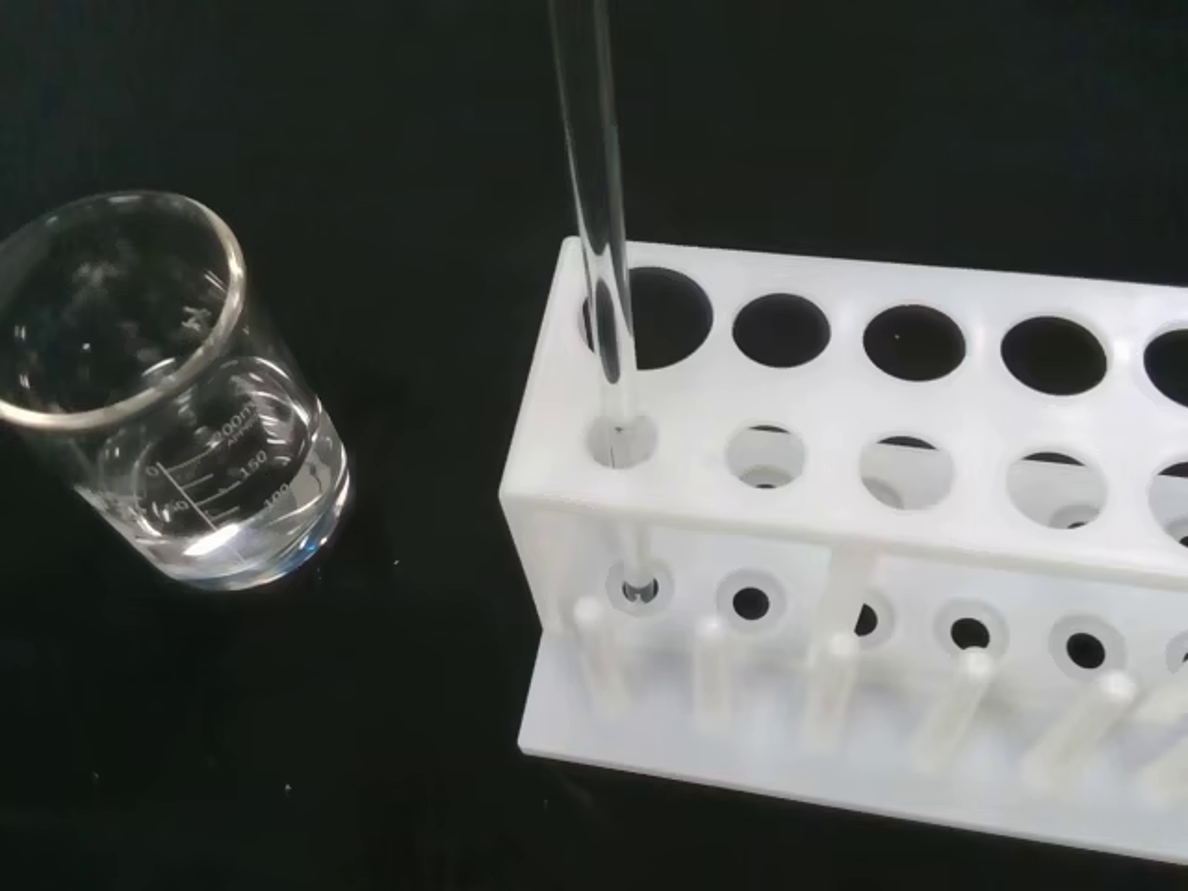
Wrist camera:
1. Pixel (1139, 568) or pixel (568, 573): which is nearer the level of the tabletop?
pixel (568, 573)
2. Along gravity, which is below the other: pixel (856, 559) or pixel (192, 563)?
pixel (192, 563)
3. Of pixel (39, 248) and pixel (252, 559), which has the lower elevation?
pixel (252, 559)
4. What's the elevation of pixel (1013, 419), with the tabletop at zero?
9.0 centimetres
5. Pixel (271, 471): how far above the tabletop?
4.4 centimetres
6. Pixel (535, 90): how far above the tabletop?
0.0 centimetres
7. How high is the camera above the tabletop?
29.3 centimetres
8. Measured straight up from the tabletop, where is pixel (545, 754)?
0.0 centimetres
